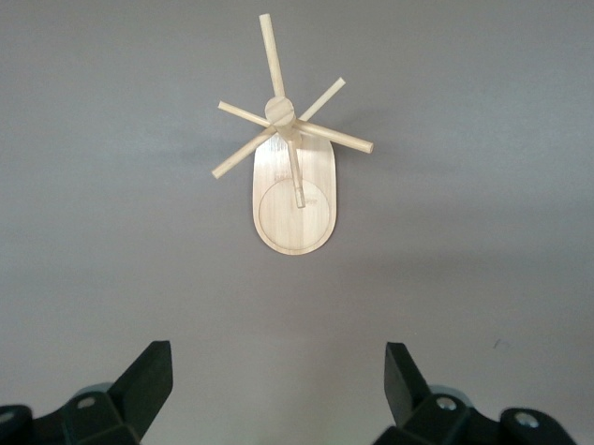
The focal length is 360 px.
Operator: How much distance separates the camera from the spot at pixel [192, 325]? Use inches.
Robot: Around 25.5 in.
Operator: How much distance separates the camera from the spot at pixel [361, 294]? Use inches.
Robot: Around 24.7 in.
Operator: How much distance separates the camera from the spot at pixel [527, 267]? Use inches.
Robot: Around 24.0 in.
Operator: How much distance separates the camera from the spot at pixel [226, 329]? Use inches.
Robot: Around 25.5 in.
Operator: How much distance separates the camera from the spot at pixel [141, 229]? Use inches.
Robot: Around 24.7 in.
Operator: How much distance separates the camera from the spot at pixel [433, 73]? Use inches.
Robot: Around 22.7 in.
